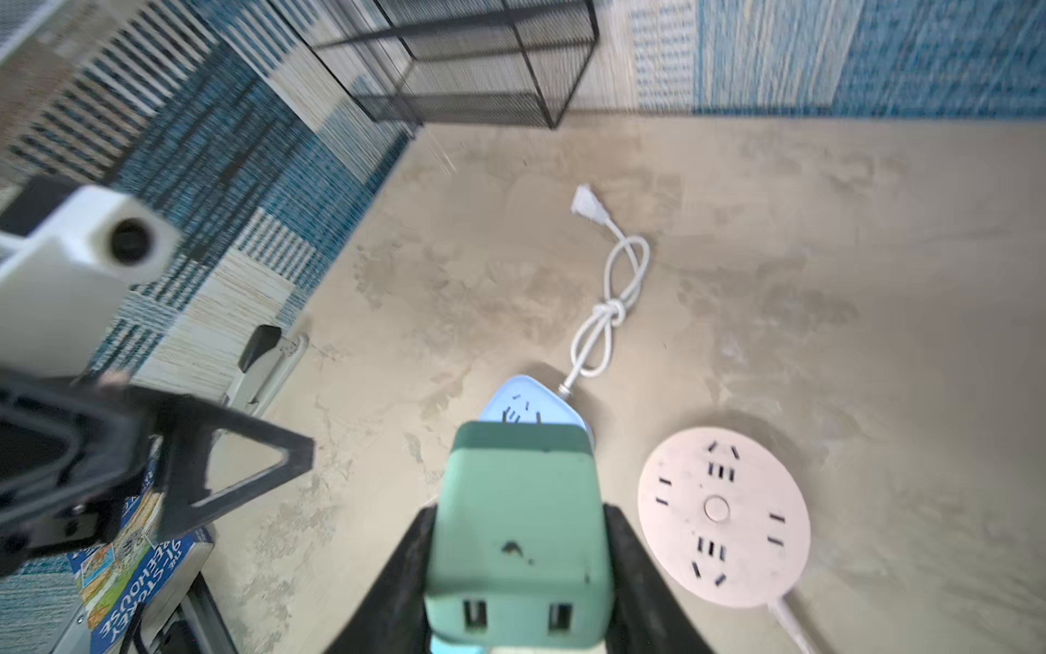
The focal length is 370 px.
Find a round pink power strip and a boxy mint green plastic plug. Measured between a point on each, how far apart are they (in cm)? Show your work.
Round pink power strip: pixel (724, 519), depth ≈ 23.9 cm
Boxy mint green plastic plug: pixel (517, 577), depth ≈ 7.5 cm
Gap in the image plane ≈ 15.2 cm
Depth gap = 23.9 - 7.5 = 16.4 cm
Straight-line distance = √(gap in the image plane² + depth gap²) = √(15.2² + 16.4²) = 22.4 cm
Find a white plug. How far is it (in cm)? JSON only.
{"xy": [586, 205], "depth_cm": 40.3}
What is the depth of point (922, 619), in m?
0.208
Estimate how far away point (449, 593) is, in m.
0.074
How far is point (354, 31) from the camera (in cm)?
57.5
